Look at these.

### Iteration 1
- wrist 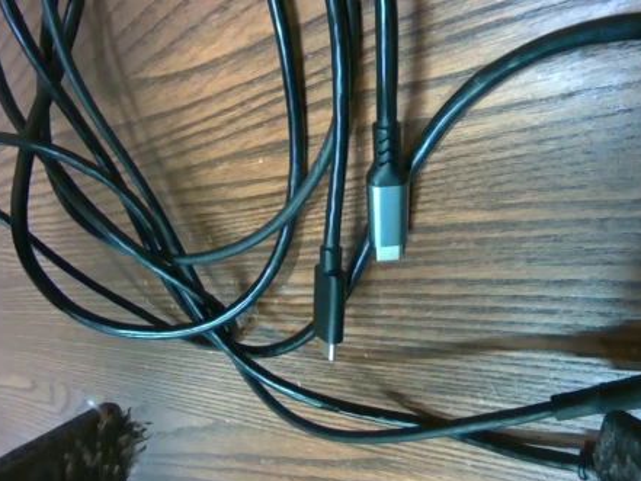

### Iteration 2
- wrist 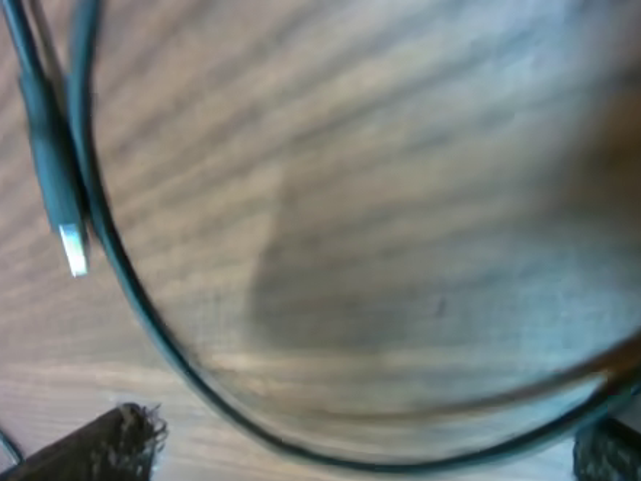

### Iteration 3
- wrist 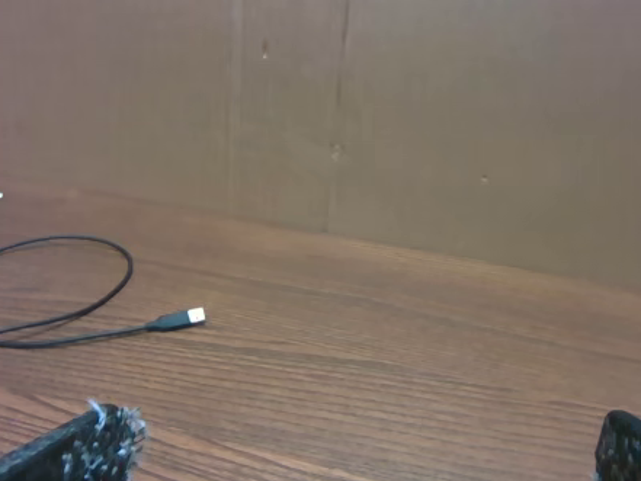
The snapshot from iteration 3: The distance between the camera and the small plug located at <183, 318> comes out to 42.5 centimetres.
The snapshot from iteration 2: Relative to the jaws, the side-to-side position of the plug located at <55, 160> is 8.2 centimetres left.
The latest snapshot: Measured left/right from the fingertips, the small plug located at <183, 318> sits 17.1 centimetres left.
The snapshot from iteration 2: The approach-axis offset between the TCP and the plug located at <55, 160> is 4.8 centimetres.
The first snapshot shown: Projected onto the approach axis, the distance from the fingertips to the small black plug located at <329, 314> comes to 5.3 centimetres.
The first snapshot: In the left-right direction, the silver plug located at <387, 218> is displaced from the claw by 0.4 centimetres right.
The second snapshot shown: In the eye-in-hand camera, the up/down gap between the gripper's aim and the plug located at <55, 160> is 4.4 centimetres up.
